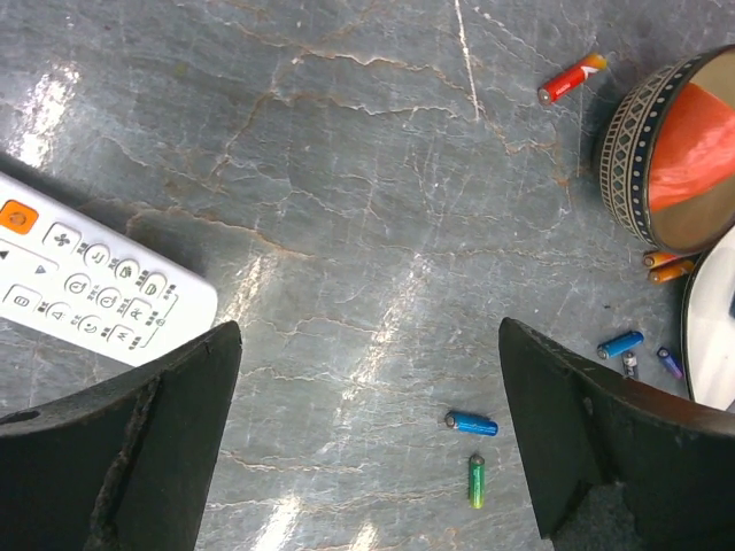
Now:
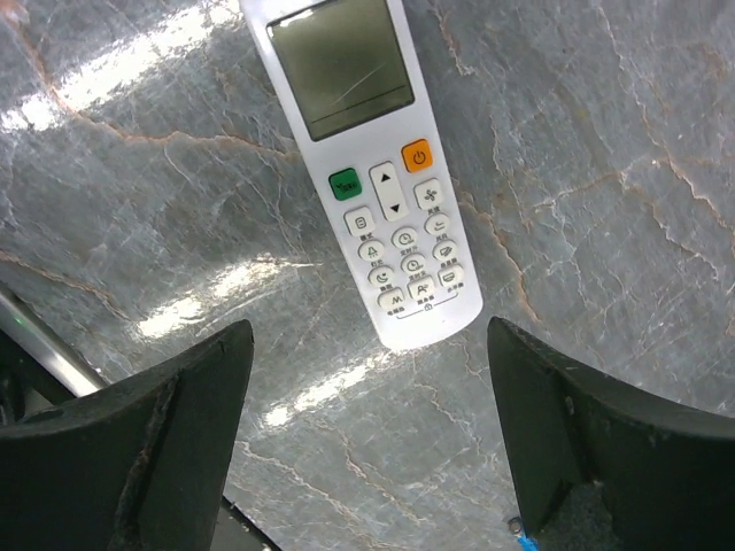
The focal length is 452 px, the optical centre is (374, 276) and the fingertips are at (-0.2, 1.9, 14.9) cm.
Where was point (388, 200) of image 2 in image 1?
[27, 268]
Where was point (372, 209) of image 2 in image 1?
[22, 284]
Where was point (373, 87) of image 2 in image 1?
out of view
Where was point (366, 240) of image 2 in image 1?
[46, 309]
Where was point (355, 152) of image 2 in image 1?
out of view
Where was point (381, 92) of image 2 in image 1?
out of view
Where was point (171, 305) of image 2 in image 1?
out of view
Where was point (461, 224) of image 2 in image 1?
[121, 241]
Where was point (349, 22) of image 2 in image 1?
out of view
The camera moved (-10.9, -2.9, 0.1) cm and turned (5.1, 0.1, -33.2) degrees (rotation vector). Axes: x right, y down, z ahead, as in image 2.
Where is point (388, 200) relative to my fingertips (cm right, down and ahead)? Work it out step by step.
Match in image 1: (27, 268)
Lens distortion: small
Without the rotation = (27, 268) rotated by (-5.1, -0.1, 33.2) degrees = (80, 120)
Parallax in x = 80 - 388 = -308 px
Pixels from centre = 80 - 374 = -294 px
Depth = (focal length × move right - pixels from centre × move ahead) / parallax = (452 × (-10.9) - (-294) × 0.1) / (-308) = (-4926.8 - (-29.4)) / (-308) = -4897.4 / (-308) = 15.9 cm
Right of the camera = (x - centre x) × depth / focal length = (388 - 374) × 15.9 / 452 = 0.5 cm
Down from the camera = (y - centre y) × depth / focal length = (200 - 276) × 15.9 / 452 = -2.7 cm
Offset = (right, down, depth) - fingertips = (0.5, -2.7, 15.9) - (-0.2, 1.9, 14.9) = (0.7, -4.6, 1.0) cm
Between the fingers? no
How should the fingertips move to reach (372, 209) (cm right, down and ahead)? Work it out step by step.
Match in image 1: (22, 284)
Lens distortion: small
Without the rotation = (22, 284) rotated by (-5.1, -0.1, 33.2) degrees = (67, 130)
Parallax in x = 67 - 372 = -305 px
Pixels from centre = 67 - 374 = -307 px
Depth = (focal length × move right - pixels from centre × move ahead) / parallax = (452 × (-10.9) - (-307) × 0.1) / (-305) = (-4926.8 - (-30.7)) / (-305) = -4896.1 / (-305) = 16.1 cm
Right of the camera = (x - centre x) × depth / focal length = (372 - 374) × 16.1 / 452 = -0.1 cm
Down from the camera = (y - centre y) × depth / focal length = (209 - 276) × 16.1 / 452 = -2.4 cm
Offset = (right, down, depth) - fingertips = (-0.1, -2.4, 16.1) - (-0.2, 1.9, 14.9) = (0.1, -4.3, 1.2) cm
Between the fingers? no
